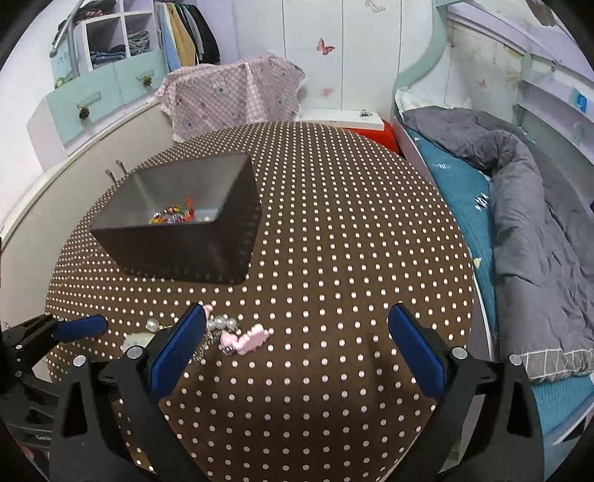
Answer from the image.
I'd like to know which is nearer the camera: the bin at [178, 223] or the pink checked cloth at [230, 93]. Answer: bin
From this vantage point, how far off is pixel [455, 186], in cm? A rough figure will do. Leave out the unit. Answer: 71
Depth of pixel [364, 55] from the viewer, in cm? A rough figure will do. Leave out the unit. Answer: 110
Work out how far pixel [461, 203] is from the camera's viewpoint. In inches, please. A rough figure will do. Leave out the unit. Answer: 25
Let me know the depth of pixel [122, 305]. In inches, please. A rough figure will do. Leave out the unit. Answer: 7
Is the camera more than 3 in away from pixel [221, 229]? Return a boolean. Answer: True
